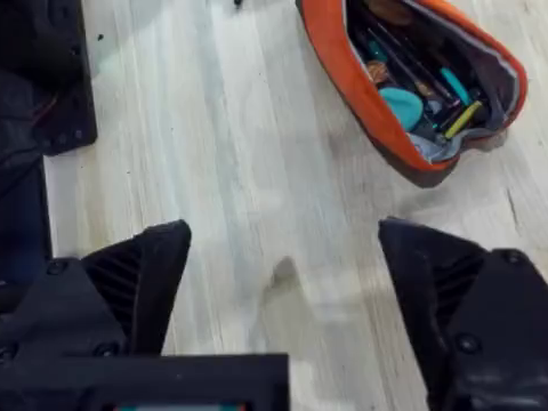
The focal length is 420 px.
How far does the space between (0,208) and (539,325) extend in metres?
1.79

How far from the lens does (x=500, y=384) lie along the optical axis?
9.8 centimetres

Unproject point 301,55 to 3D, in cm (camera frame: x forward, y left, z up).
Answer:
(40.5, -2.7, 14.7)

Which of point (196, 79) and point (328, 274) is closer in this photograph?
point (328, 274)

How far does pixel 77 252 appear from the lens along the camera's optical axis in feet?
1.46

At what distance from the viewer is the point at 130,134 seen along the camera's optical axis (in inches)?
17.51

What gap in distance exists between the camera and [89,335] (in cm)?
11.7

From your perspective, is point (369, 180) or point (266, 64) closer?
point (369, 180)

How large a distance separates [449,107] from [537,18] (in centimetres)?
11.6

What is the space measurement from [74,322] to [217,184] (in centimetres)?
29.7

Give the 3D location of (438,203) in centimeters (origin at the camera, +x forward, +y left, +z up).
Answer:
(35.7, -14.2, 0.2)

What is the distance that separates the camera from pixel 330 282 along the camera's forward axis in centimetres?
37.3

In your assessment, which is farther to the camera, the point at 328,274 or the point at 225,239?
the point at 225,239

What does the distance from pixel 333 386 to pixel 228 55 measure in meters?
0.33

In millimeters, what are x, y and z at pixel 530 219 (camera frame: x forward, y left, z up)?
(337, -209, -12)

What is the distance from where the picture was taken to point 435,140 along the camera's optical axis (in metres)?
0.34

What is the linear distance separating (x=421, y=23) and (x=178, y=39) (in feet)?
0.81

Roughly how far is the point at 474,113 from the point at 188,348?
0.33 m

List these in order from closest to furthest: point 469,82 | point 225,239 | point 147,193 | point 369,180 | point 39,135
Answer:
point 469,82 < point 369,180 < point 225,239 < point 147,193 < point 39,135

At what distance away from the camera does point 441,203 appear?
0.36 m

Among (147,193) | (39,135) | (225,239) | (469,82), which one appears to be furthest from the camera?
(39,135)

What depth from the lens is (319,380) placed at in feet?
1.20

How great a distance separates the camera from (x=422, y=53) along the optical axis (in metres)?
0.34
